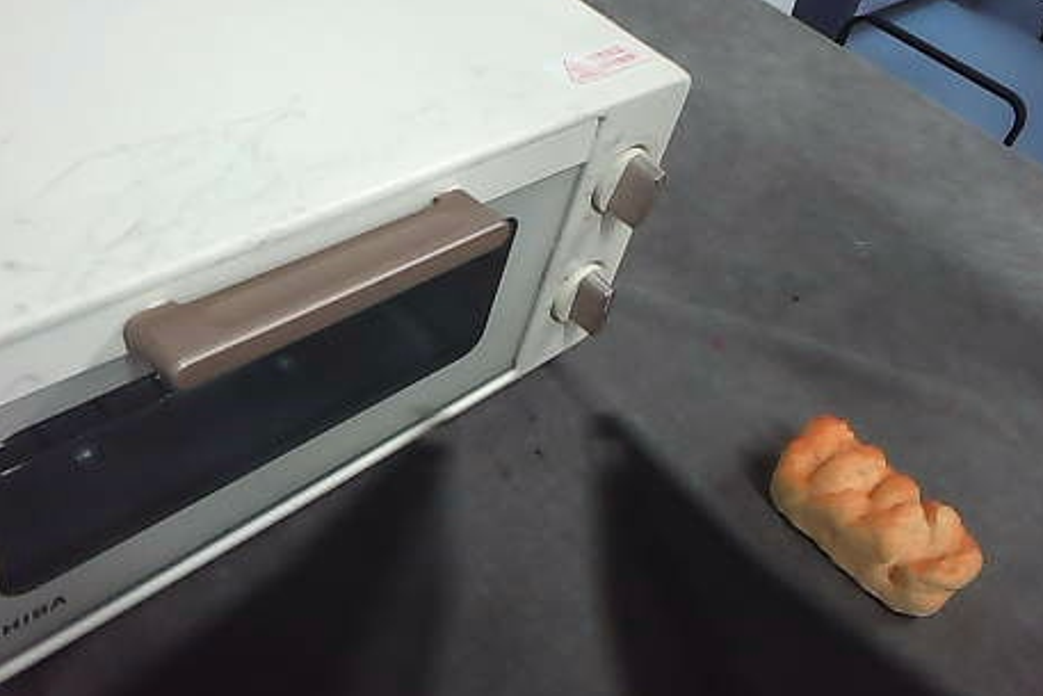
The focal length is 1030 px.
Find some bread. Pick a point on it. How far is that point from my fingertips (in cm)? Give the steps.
Where the fingertips would meet: at (531, 448), depth: about 12.3 cm
Bread: at (900, 541), depth: about 50.7 cm
Ahead = object depth - fingertip depth = 50.7 - 12.3 = 38.4 cm
Right of the fingertips: about 18.3 cm
Down from the fingertips: about 13.7 cm
Total distance = sqrt(ahead^2 + right^2 + down^2) = sqrt(38.4^2 + 18.3^2 + 13.7^2) = 44.7 cm
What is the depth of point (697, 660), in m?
0.074
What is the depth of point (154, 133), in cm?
35.1
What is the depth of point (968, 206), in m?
0.861
